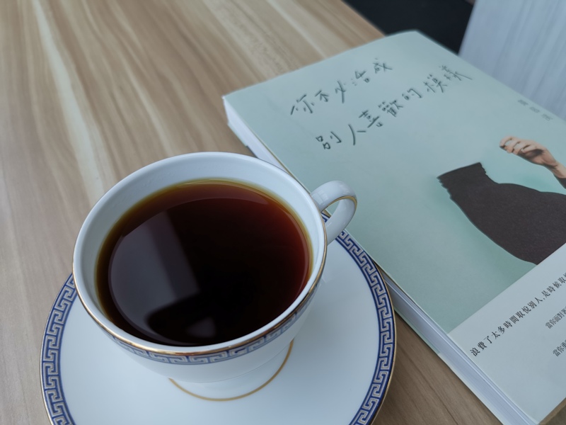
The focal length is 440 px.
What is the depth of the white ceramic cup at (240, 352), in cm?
15.5
